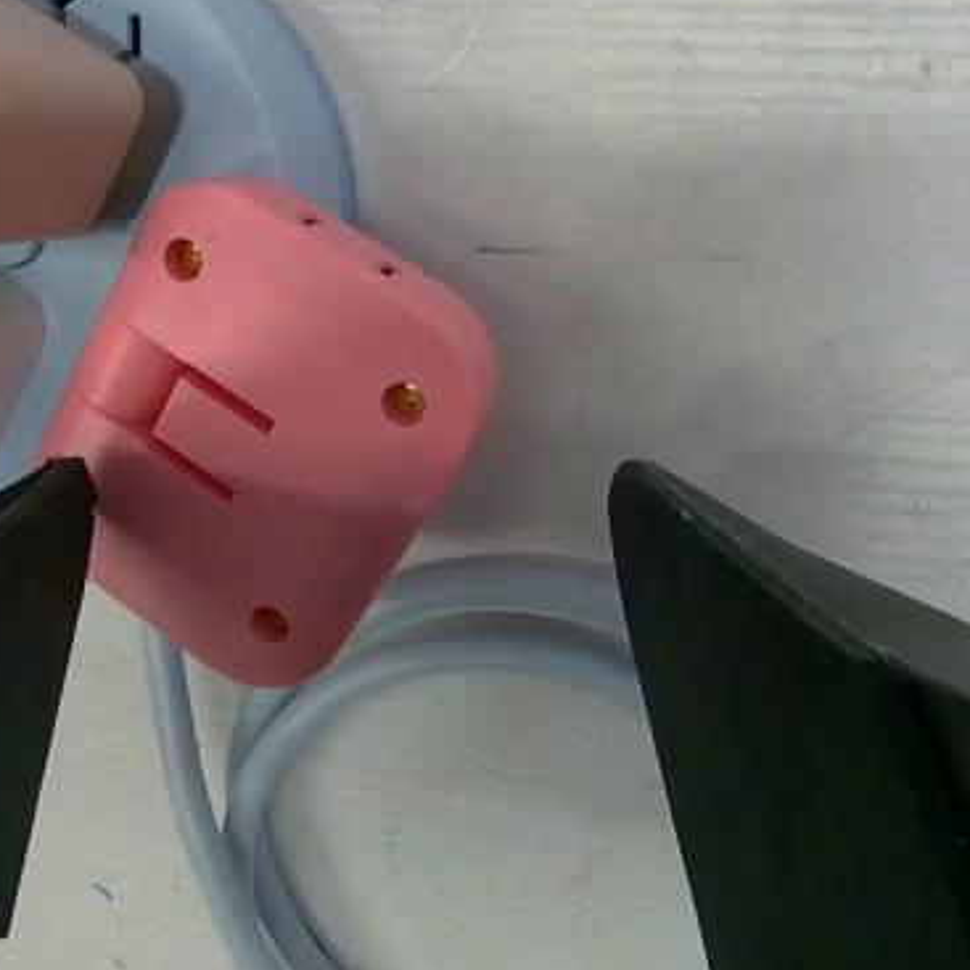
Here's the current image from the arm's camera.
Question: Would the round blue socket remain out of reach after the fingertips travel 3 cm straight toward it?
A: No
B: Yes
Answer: B

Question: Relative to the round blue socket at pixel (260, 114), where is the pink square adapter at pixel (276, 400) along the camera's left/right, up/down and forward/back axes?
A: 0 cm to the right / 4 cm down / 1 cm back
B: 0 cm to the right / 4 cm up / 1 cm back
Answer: A

